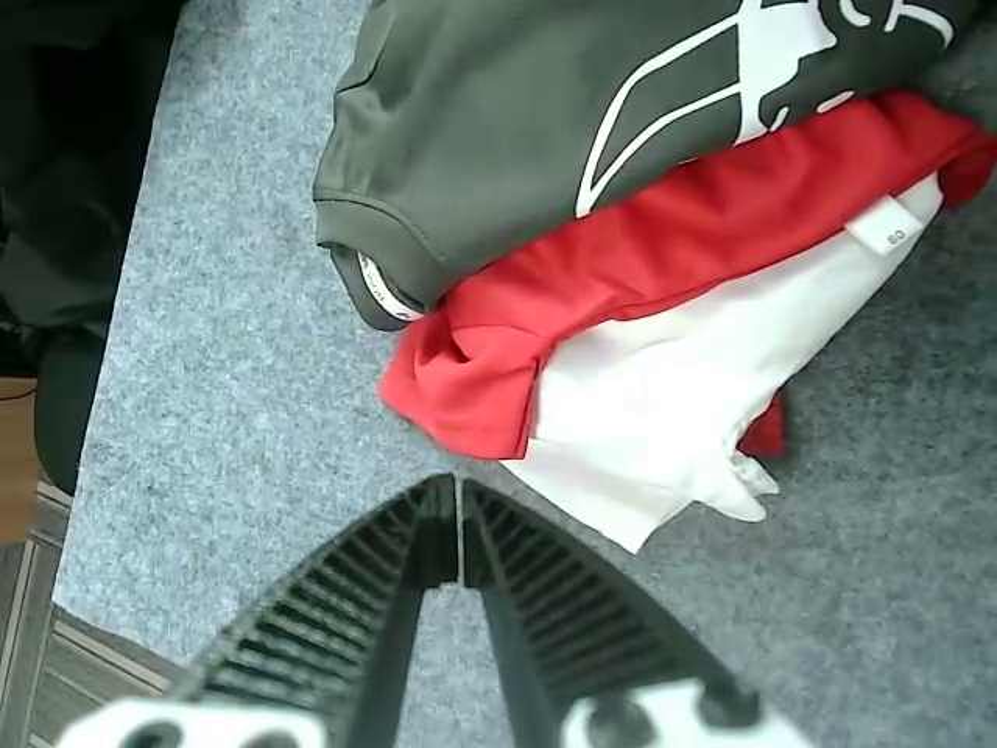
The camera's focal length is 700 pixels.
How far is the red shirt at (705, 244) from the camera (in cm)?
25.2
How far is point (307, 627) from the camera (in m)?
0.090
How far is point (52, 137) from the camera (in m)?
0.421
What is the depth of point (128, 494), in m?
0.383
